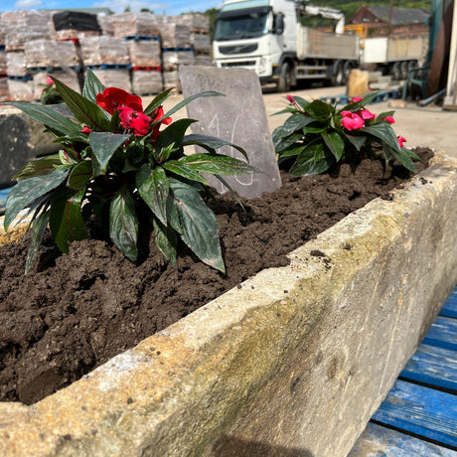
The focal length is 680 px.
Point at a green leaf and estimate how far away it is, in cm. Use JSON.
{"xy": [198, 224], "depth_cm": 88.4}
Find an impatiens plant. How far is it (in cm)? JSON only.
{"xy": [121, 174], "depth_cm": 92.2}
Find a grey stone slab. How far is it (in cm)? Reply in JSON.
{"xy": [233, 123], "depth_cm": 123.6}
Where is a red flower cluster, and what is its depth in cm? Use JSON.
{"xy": [131, 111], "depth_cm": 89.1}
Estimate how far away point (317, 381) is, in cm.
87.3
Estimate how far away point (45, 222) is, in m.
0.882
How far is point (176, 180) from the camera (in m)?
0.914
